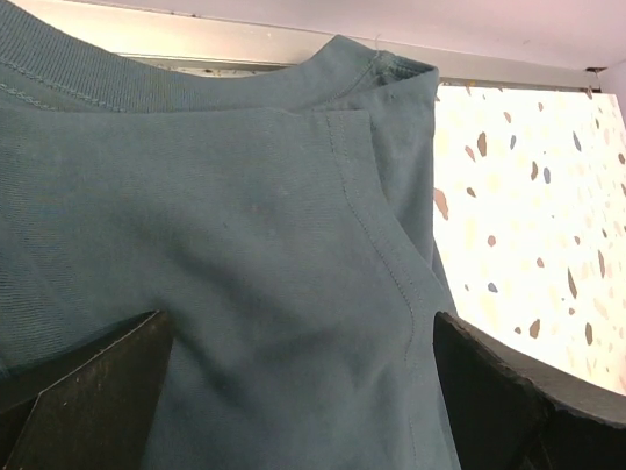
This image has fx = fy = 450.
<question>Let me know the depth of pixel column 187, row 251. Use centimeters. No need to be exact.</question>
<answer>Approximately 15 cm.</answer>
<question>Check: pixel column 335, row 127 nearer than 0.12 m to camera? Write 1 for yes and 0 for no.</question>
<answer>0</answer>
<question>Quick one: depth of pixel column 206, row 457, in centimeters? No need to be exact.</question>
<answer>Approximately 15 cm.</answer>
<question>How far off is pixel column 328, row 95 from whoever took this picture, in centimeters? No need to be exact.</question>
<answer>Approximately 21 cm.</answer>
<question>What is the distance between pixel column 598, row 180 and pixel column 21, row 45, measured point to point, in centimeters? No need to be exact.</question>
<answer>Approximately 48 cm.</answer>
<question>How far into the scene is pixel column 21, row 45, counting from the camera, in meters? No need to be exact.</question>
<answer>Approximately 0.14 m.</answer>
